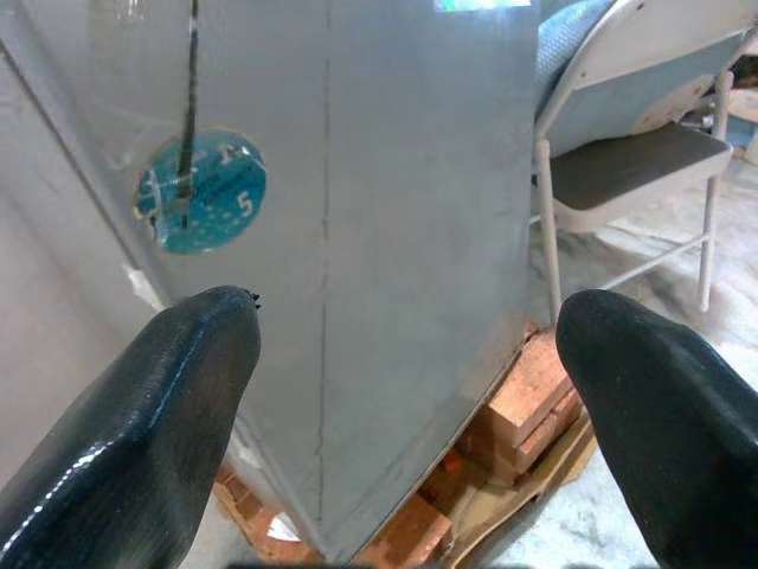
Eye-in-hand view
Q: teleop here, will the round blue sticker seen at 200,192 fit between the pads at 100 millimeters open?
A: Yep
